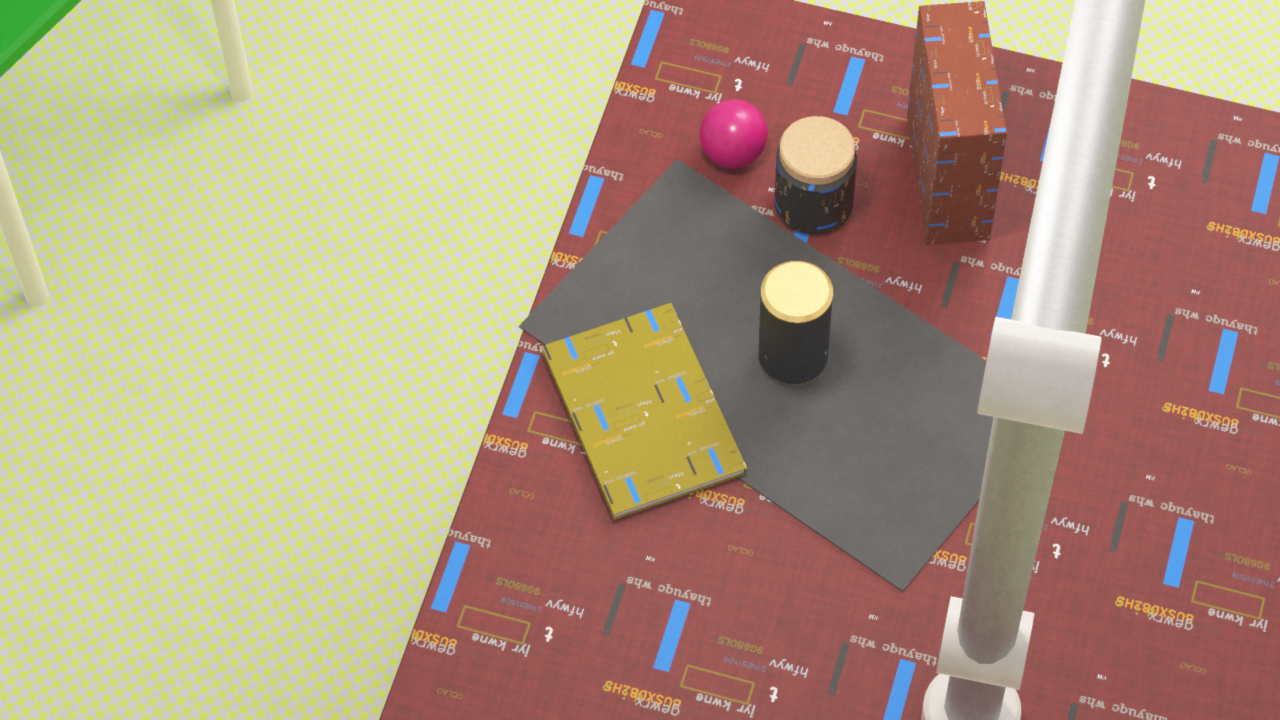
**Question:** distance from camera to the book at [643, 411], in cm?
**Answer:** The camera is 286 cm from the book at [643, 411].

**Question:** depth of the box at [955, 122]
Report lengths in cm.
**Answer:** About 282 cm.

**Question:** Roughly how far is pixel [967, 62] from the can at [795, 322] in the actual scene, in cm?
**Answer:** About 30 cm apart.

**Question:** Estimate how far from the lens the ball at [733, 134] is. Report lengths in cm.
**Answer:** Roughly 296 cm.

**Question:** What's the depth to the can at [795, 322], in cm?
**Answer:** Around 279 cm.

